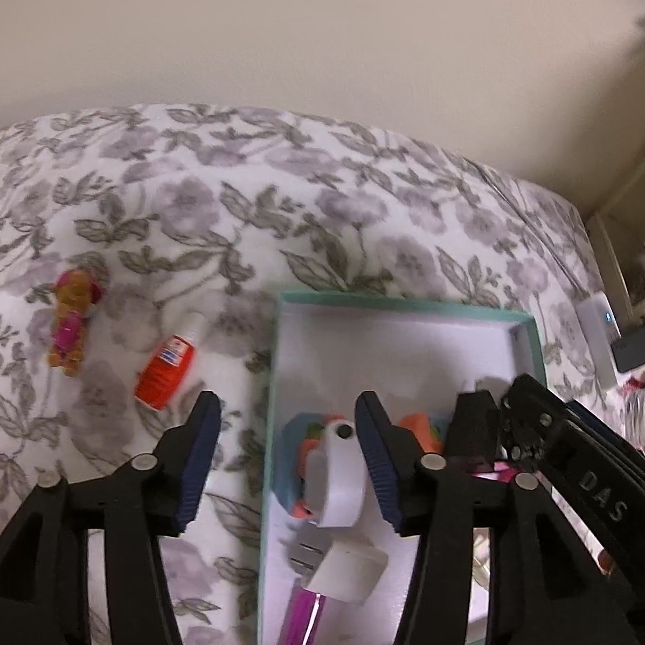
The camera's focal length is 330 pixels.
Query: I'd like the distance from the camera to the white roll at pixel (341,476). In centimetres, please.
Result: It's roughly 14.5 cm from the lens.
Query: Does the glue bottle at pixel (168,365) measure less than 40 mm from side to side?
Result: Yes.
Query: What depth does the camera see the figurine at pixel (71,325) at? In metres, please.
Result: 0.205 m, roughly.
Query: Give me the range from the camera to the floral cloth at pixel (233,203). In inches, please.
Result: That's 11.4 in.
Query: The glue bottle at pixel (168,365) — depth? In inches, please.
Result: Depth: 8.3 in.
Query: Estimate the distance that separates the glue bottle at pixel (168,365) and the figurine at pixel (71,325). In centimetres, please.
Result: It comes to 8.1 cm.
